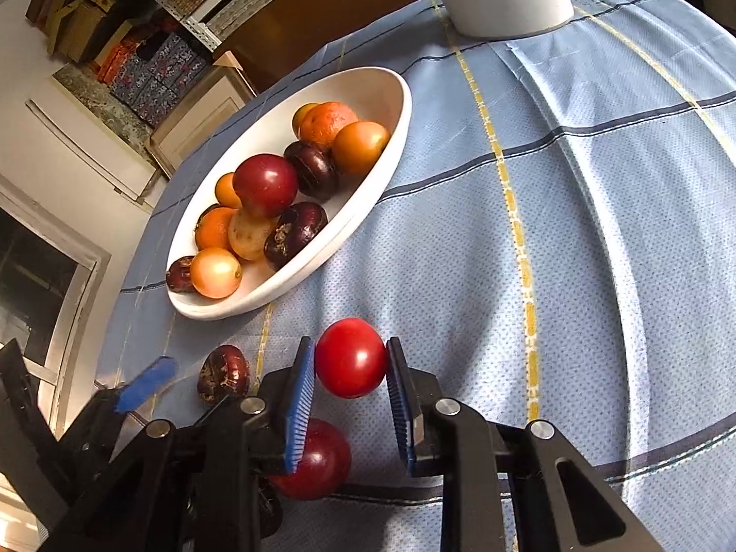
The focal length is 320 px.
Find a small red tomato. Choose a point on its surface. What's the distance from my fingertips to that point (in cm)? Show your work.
Where the fingertips would meet: at (354, 354), depth ~ 12.9 cm
Small red tomato: at (350, 365), depth ~ 11.3 cm
Forward = object depth - fingertip depth = 11.3 - 12.9 = -1.6 cm
Right of the fingertips ~ -0.2 cm
Down from the fingertips ~ 0.0 cm
Distance = sqrt(forward**2 + right**2 + down**2) = sqrt((-1.6)**2 + (-0.2)**2 + 0.0**2) = 1.6 cm
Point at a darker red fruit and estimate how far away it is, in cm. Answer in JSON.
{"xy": [315, 464], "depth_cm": 10.5}
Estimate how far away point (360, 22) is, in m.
0.82
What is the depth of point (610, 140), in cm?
12.1
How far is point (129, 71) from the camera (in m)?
1.00
